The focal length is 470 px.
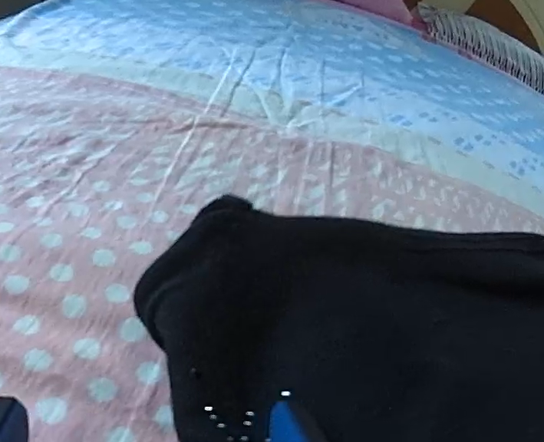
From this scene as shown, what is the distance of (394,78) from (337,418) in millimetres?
599

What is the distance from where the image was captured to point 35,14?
1.789 ft

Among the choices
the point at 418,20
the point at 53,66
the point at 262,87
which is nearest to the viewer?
the point at 53,66

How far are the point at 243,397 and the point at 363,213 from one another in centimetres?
18.3

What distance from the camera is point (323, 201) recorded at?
0.29m

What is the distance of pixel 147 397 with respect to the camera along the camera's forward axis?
14.5 cm

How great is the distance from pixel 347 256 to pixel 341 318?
0.094ft

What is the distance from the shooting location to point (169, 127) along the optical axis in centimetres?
31.4

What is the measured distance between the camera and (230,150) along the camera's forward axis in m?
0.31

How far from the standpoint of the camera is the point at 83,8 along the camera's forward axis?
0.63 meters

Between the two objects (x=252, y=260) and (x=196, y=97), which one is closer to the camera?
(x=252, y=260)

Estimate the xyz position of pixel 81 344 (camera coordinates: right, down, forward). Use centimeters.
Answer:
(-6.6, 4.3, 15.2)

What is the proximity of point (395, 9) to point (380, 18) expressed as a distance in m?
0.13

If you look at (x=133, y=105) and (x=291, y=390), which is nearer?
(x=291, y=390)

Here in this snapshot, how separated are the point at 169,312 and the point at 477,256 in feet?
0.46

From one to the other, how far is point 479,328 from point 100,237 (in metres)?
0.17

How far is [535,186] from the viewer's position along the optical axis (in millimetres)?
463

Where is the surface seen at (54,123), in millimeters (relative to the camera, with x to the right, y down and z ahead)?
(-139, -68, 283)

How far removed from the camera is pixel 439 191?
0.36 metres

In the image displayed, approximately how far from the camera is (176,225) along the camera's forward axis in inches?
8.83

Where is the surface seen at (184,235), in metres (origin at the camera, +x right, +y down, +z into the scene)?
(-0.029, 0.005, 0.155)

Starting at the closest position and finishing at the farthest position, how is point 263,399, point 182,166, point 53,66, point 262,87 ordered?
point 263,399 < point 182,166 < point 53,66 < point 262,87

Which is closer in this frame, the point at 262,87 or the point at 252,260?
the point at 252,260
